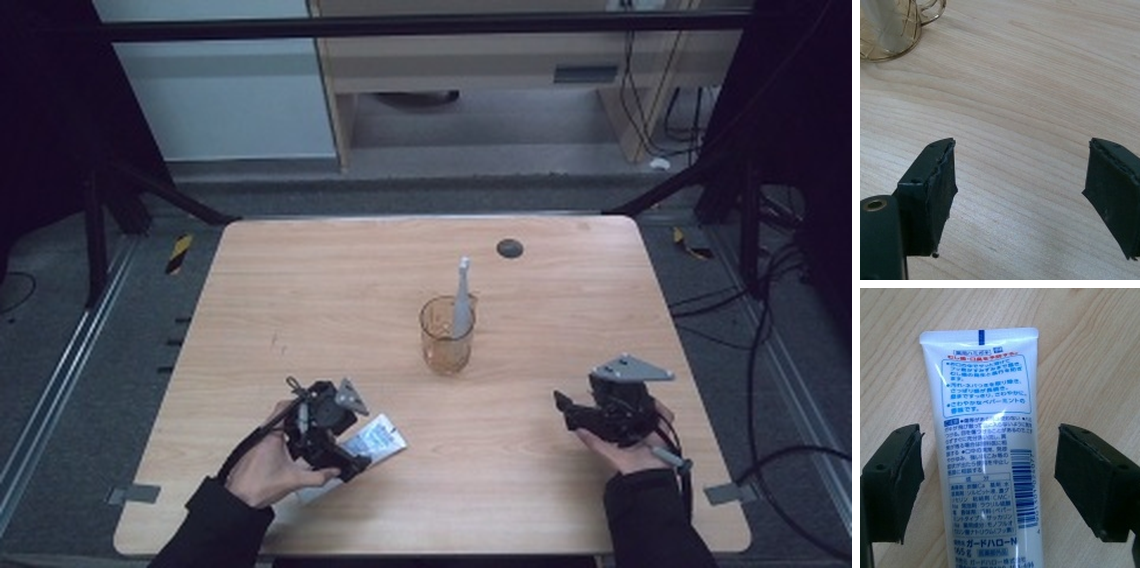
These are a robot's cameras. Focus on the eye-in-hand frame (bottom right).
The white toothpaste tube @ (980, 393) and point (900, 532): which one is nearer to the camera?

Point (900, 532).

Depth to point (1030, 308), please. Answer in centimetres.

14.6 cm.

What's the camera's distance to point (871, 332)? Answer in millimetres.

132 mm.

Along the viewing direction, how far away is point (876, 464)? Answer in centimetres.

6.7 cm.

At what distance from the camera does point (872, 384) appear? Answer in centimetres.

13.0 cm.

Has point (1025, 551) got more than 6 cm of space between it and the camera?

Yes.

